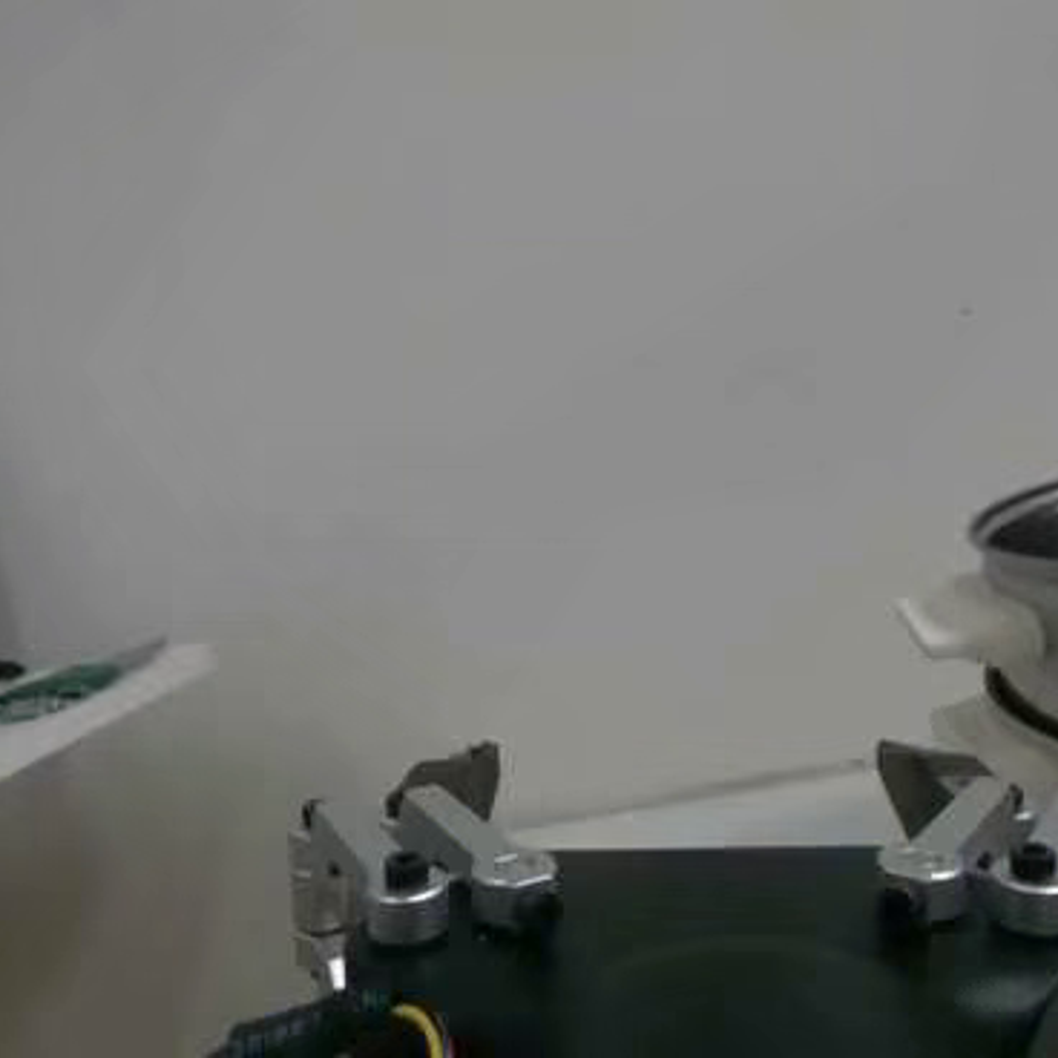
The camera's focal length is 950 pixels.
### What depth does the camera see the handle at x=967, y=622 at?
~15.1 in

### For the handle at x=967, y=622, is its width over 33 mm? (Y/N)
Y

